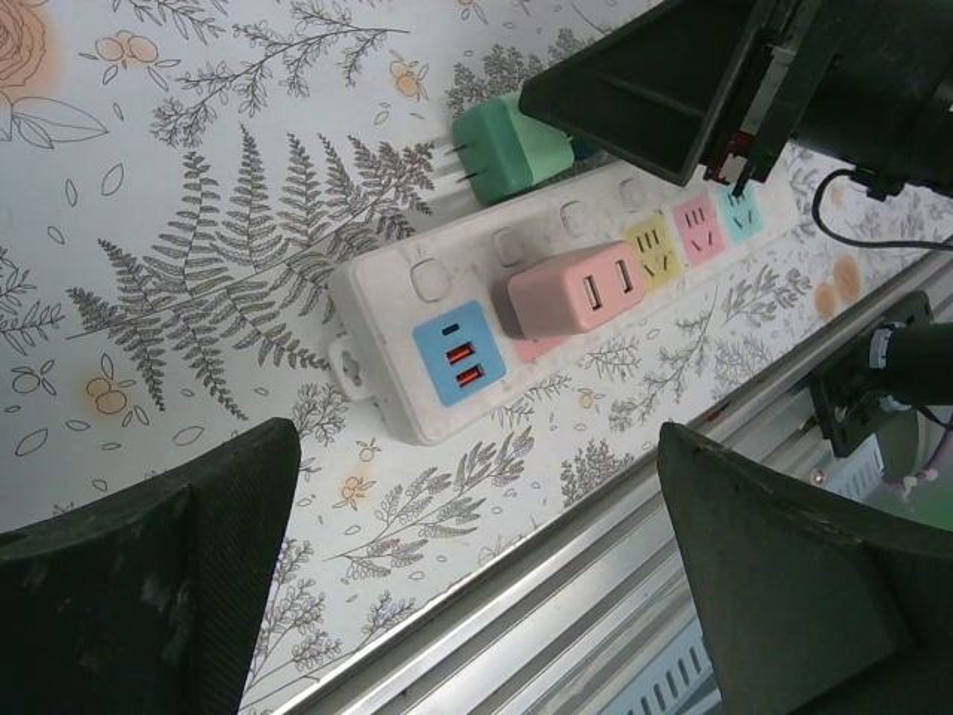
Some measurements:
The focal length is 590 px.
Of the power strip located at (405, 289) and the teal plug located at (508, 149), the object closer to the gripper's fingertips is the power strip.
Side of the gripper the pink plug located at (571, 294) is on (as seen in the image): right
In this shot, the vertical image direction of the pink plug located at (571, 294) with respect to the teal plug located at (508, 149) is down.
